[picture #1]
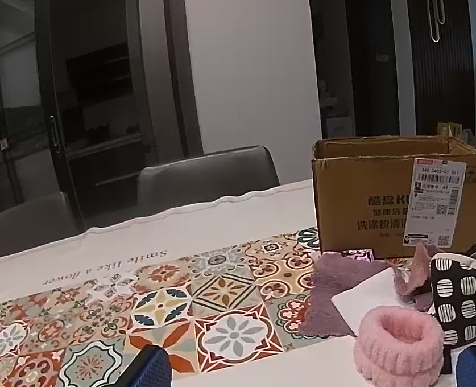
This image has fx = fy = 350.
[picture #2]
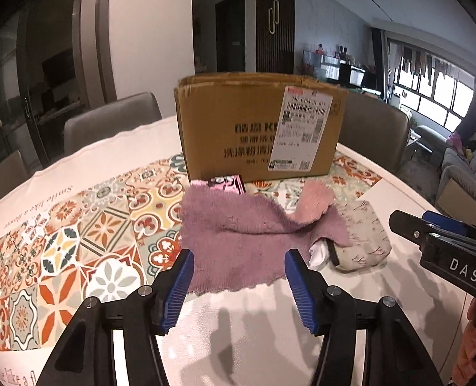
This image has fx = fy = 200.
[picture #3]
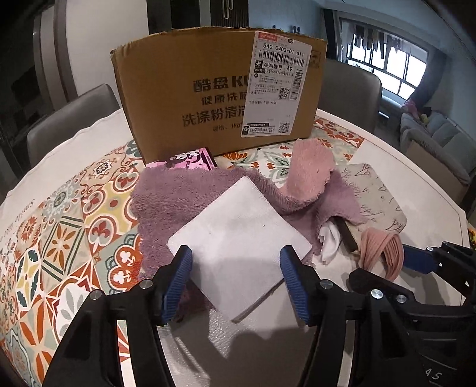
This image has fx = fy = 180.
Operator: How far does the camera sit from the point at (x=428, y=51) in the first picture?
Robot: The range from the camera to the point at (x=428, y=51) in the first picture is 238.3 cm.
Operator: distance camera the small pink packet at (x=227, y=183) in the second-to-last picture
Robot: Seen from the camera, the small pink packet at (x=227, y=183) in the second-to-last picture lies at a depth of 25.4 cm.
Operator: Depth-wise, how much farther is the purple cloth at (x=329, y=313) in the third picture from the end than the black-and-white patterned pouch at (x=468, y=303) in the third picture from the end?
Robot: Along the optical axis, the purple cloth at (x=329, y=313) in the third picture from the end is offset behind the black-and-white patterned pouch at (x=468, y=303) in the third picture from the end by 8.7 cm.
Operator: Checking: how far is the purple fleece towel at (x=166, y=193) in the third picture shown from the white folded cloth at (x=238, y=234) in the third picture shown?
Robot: Going straight from the purple fleece towel at (x=166, y=193) in the third picture shown to the white folded cloth at (x=238, y=234) in the third picture shown covers 6.6 cm.
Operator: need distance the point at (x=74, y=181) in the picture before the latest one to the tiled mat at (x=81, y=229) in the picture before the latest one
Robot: The actual distance between the point at (x=74, y=181) in the picture before the latest one and the tiled mat at (x=81, y=229) in the picture before the latest one is close to 18.7 cm.
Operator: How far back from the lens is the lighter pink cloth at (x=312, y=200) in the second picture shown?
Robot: The z-distance from the camera to the lighter pink cloth at (x=312, y=200) in the second picture shown is 20.8 cm.
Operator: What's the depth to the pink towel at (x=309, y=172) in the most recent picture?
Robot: The pink towel at (x=309, y=172) in the most recent picture appears at a camera distance of 13.8 cm.
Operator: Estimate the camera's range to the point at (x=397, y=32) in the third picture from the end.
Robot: From where the picture was taken, the point at (x=397, y=32) in the third picture from the end is about 253.6 cm away.
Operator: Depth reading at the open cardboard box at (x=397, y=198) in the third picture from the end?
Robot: The camera is separated from the open cardboard box at (x=397, y=198) in the third picture from the end by 41.9 cm.
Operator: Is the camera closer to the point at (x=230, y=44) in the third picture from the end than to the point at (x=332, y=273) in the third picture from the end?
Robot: No
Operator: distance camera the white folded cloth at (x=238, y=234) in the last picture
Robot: The estimated depth of the white folded cloth at (x=238, y=234) in the last picture from the camera is 12.8 cm.
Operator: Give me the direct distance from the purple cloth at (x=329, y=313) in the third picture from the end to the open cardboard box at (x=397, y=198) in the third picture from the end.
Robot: A straight line from the purple cloth at (x=329, y=313) in the third picture from the end to the open cardboard box at (x=397, y=198) in the third picture from the end would be 17.9 cm long.
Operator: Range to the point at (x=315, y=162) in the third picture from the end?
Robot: The point at (x=315, y=162) in the third picture from the end is at a depth of 43.5 cm.
